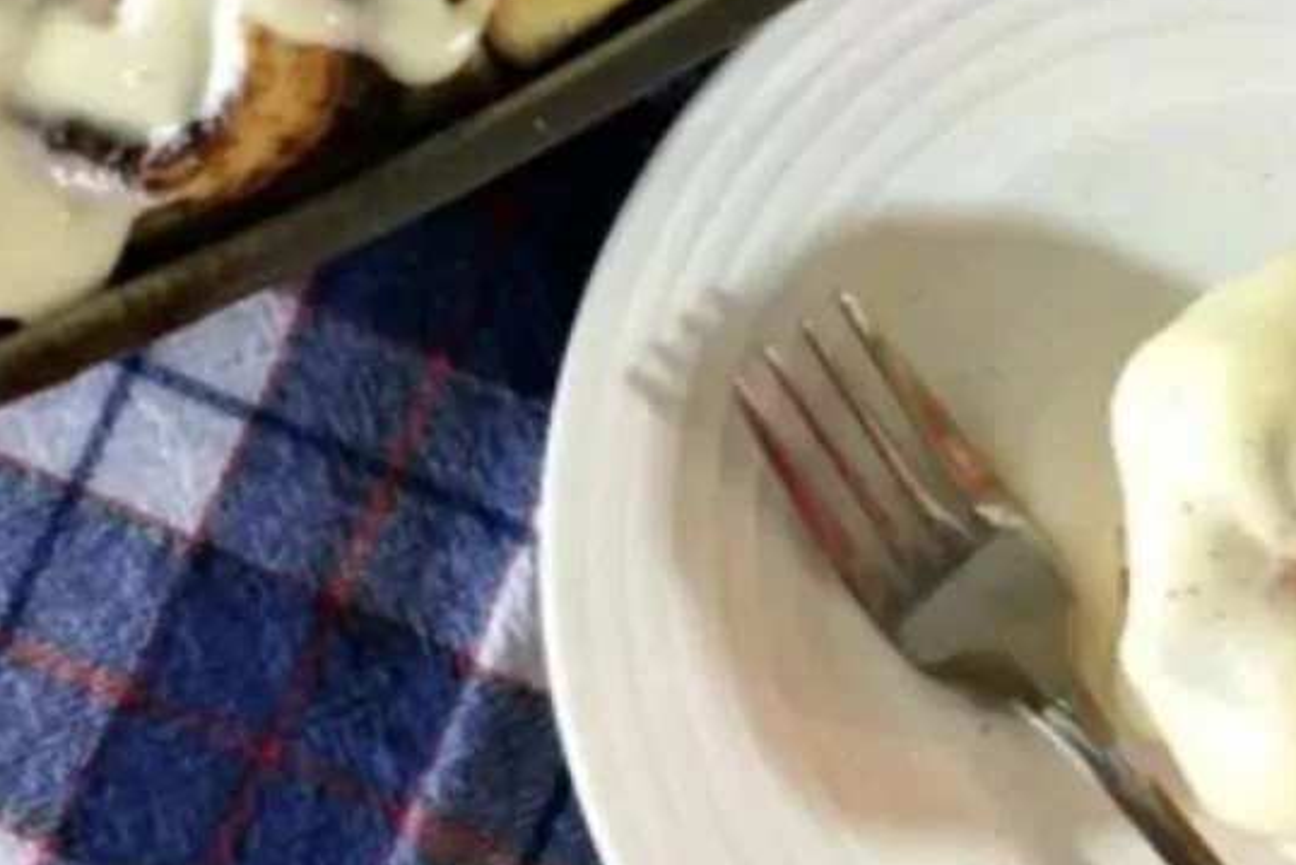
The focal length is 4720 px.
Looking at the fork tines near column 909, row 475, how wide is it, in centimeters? 2.4
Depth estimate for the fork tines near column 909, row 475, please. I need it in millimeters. 641
